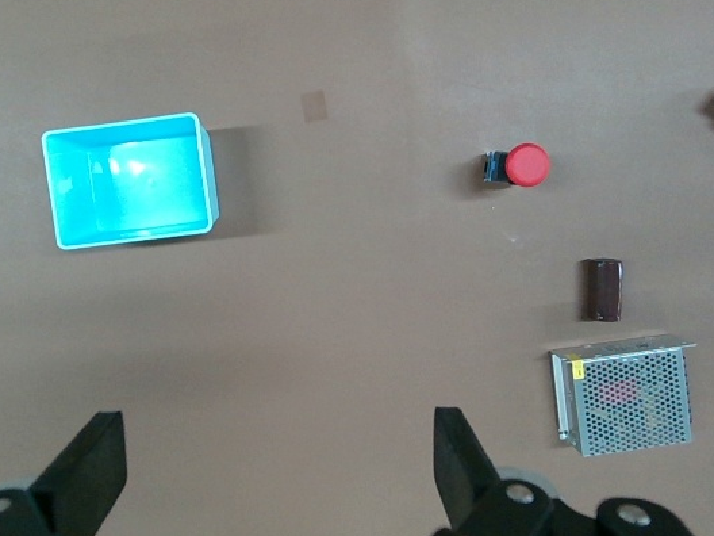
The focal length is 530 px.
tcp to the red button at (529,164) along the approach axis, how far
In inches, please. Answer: 12.2in
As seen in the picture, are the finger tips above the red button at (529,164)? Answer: no
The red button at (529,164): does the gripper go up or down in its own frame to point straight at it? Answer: up
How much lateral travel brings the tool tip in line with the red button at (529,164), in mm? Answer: right 201mm
